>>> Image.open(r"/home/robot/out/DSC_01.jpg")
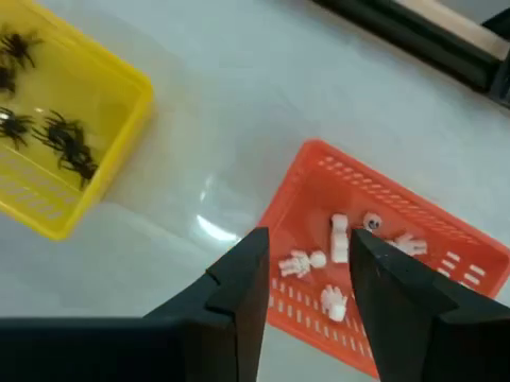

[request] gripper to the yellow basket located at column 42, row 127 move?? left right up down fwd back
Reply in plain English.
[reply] 0.184 m left, 0.011 m up and 0.150 m forward.
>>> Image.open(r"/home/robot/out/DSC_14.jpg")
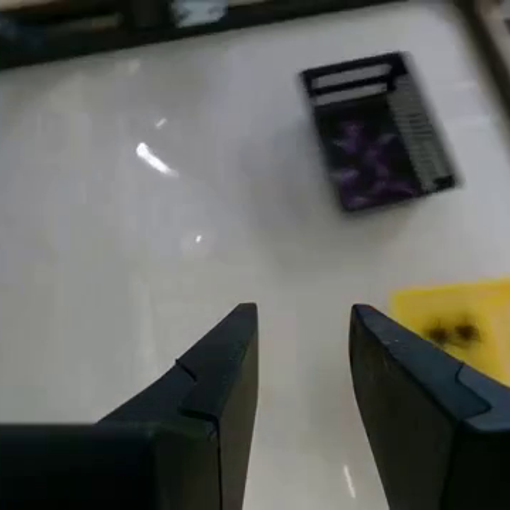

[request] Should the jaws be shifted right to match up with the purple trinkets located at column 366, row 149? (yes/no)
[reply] yes
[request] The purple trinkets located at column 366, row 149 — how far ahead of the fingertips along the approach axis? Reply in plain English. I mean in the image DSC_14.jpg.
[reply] About 0.390 m, forward only.
